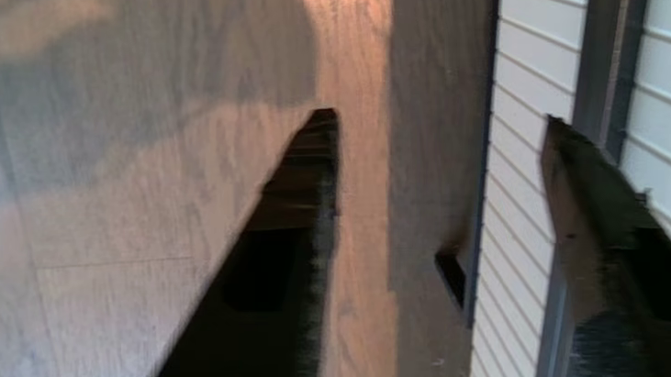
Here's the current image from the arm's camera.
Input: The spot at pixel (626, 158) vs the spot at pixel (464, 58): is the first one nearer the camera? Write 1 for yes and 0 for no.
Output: 1
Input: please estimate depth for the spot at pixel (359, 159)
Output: 530 mm
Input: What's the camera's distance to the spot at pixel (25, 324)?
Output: 557 mm
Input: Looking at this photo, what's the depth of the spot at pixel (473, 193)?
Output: 558 mm
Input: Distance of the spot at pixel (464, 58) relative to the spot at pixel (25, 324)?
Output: 457 mm
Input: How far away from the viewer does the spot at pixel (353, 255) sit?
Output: 568 mm
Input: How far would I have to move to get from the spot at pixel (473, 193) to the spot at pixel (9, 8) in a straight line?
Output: 410 mm
